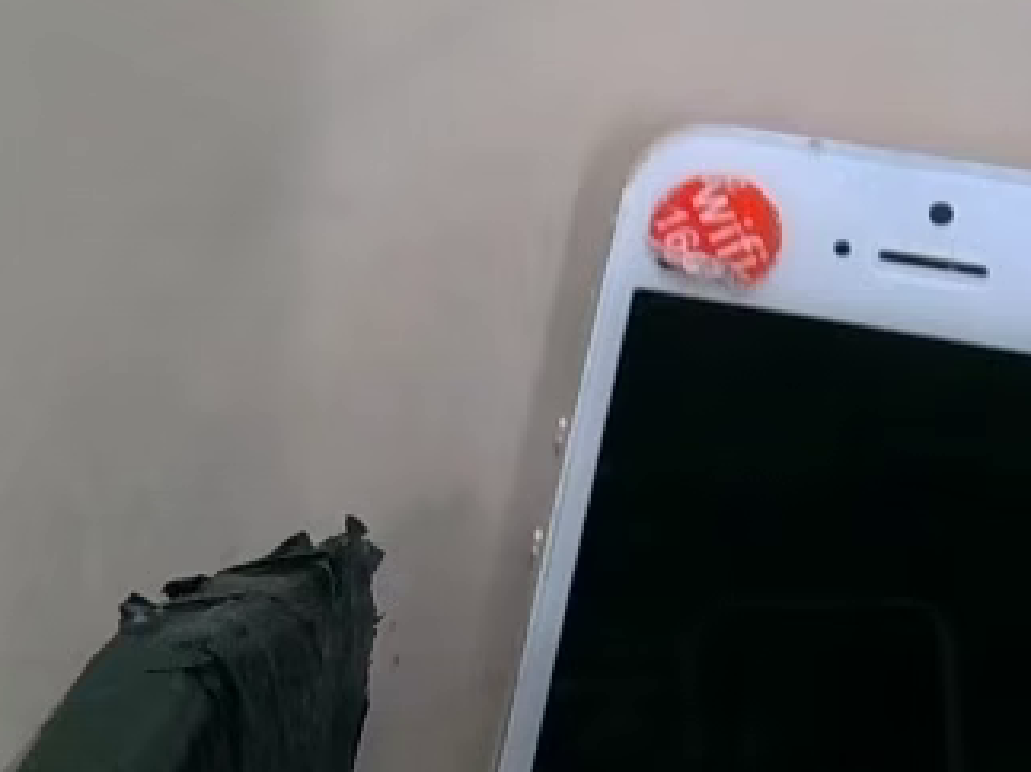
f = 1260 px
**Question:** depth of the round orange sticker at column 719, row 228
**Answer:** Maybe 4.3 inches.

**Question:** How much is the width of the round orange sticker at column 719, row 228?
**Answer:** The round orange sticker at column 719, row 228: about 0.4 inches.

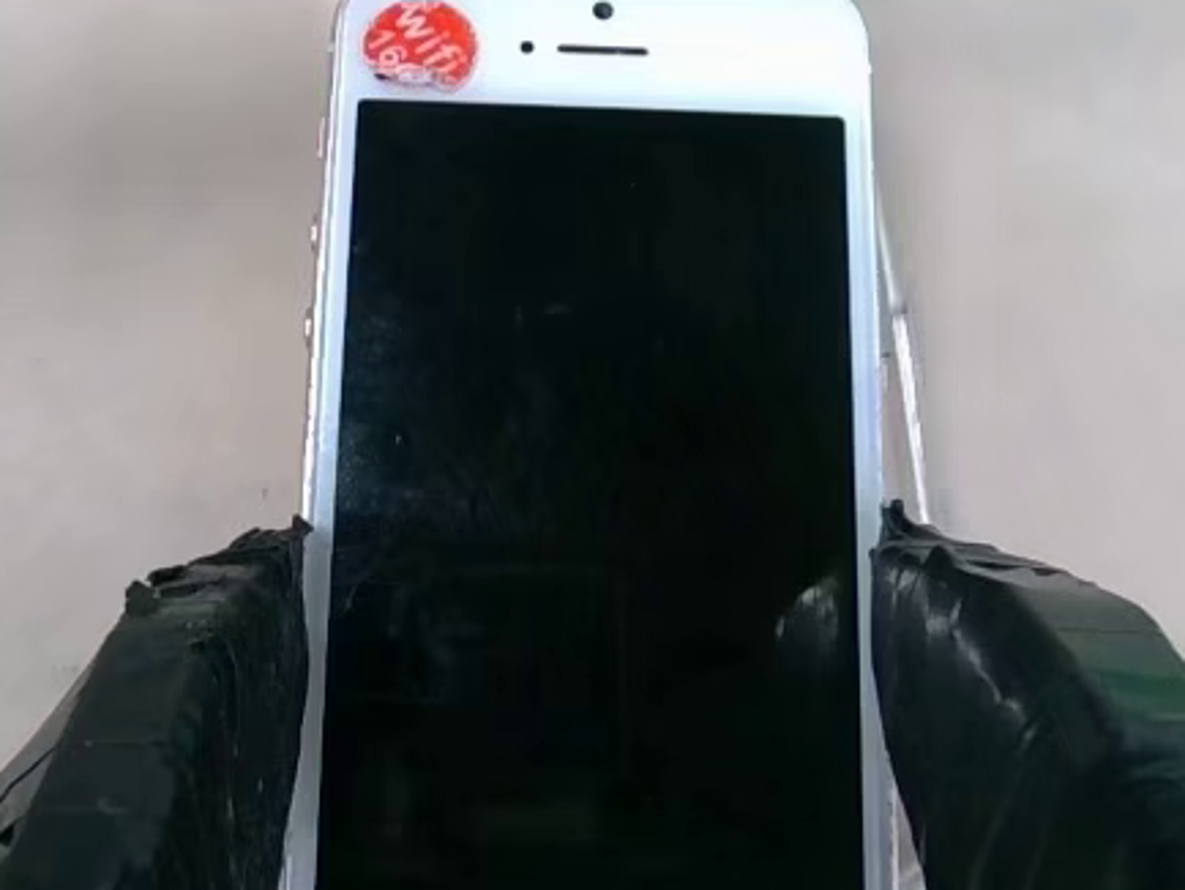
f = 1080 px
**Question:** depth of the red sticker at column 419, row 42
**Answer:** Maybe 4.4 inches.

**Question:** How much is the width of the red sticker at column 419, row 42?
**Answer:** The red sticker at column 419, row 42: about 0.5 inches.

